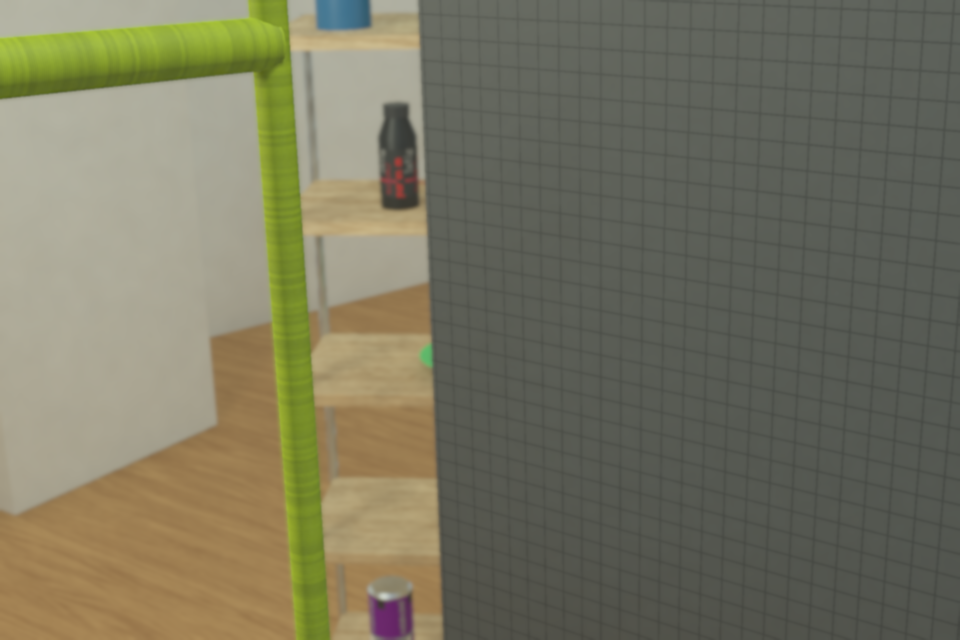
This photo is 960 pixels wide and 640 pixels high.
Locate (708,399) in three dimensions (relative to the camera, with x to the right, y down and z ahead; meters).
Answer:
(0.098, 0.034, 0.614)

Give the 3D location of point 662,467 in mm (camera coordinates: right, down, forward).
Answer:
(81, 66, 638)

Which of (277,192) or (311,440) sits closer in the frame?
(277,192)

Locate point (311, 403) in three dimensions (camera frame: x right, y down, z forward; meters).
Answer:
(-0.045, 0.022, 0.380)

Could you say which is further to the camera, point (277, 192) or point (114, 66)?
point (277, 192)

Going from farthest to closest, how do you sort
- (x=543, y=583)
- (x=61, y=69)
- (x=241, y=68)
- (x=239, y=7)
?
(x=239, y=7), (x=543, y=583), (x=241, y=68), (x=61, y=69)

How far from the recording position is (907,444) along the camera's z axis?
1.856 ft

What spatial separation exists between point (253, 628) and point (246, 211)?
158.6 centimetres

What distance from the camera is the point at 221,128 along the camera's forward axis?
356.2 cm

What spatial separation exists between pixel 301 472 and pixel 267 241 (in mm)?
64

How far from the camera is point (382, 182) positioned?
5.160ft

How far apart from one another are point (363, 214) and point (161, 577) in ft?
3.75

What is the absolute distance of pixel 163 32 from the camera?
0.33m

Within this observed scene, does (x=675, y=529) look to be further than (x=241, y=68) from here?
Yes

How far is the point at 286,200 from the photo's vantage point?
361 mm

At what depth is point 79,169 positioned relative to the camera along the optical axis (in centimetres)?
269.5

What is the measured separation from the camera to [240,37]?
0.34 metres

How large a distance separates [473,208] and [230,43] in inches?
12.93

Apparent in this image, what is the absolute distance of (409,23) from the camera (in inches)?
61.24

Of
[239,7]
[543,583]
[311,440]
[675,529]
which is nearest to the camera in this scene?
[311,440]

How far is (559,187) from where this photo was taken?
63.0 cm

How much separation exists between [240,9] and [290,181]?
3.29 m

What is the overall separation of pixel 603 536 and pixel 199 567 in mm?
1935
